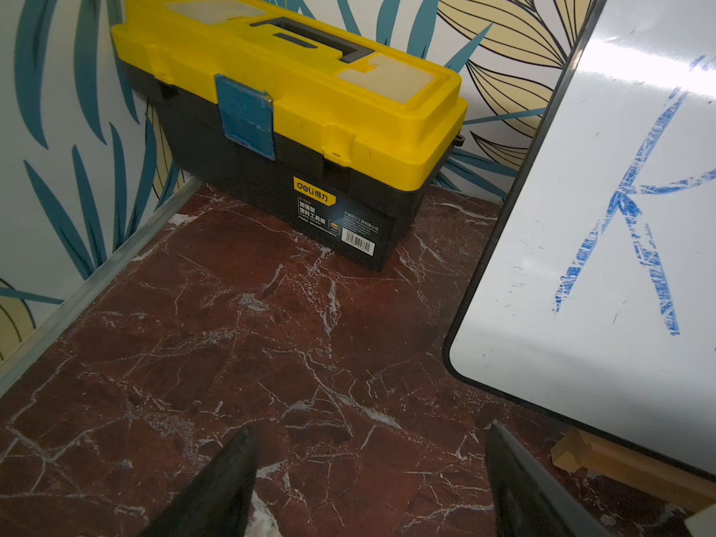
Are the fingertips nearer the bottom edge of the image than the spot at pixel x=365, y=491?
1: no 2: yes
1
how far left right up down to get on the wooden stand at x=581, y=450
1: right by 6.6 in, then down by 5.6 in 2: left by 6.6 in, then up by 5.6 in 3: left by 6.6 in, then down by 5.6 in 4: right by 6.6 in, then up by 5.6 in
1
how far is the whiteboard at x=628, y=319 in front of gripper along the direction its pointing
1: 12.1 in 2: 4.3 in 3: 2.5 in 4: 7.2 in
2
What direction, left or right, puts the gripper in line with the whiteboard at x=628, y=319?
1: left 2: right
2
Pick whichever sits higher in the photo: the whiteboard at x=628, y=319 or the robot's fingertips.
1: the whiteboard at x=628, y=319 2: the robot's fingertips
1
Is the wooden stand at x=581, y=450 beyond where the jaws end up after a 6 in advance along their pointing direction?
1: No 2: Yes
1
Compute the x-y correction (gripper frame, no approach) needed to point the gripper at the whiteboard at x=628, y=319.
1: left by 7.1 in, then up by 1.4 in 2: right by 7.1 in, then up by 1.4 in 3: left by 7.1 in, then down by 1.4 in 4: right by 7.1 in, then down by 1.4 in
4
